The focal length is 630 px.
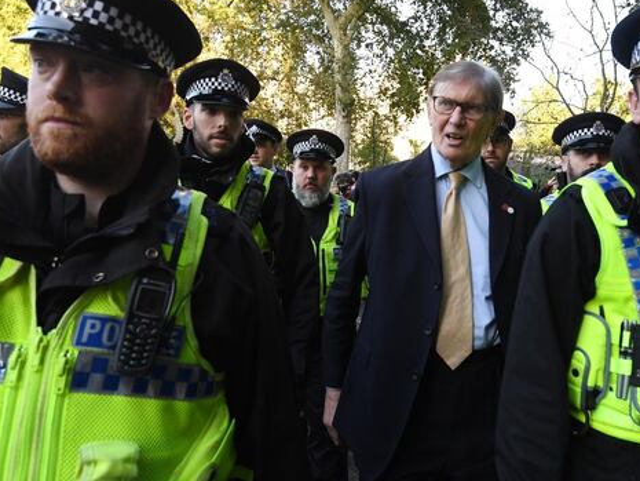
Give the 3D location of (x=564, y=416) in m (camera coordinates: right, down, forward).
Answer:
(0.67, 0.48, 1.68)

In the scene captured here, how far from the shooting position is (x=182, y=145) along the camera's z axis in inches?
159

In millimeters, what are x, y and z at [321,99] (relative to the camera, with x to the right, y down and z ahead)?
(93, -4795, 21628)

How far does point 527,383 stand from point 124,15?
1.42 metres

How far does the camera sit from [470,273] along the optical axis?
8.40ft

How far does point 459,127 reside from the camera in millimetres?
2669

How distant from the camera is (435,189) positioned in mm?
2688

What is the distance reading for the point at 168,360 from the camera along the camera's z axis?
150 centimetres

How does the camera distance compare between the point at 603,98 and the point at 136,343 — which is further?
the point at 603,98

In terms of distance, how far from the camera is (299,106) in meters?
23.6

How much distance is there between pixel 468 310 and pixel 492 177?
65 centimetres

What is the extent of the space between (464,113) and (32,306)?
188 cm

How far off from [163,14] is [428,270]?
1406 millimetres

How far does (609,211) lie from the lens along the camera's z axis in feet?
5.68

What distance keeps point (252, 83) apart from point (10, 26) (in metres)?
20.1

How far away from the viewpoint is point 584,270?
1.71 meters

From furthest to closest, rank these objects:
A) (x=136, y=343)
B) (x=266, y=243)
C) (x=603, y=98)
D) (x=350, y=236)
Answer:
(x=603, y=98), (x=266, y=243), (x=350, y=236), (x=136, y=343)

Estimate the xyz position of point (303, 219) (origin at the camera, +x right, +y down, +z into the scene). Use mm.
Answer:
(-89, -124, 3802)

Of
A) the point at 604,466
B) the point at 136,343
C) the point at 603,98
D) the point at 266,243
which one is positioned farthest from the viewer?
the point at 603,98

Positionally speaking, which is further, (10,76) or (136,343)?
(10,76)

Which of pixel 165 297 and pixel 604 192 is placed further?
pixel 604 192

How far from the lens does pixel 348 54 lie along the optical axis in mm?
19354

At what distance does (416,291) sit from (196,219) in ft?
3.91
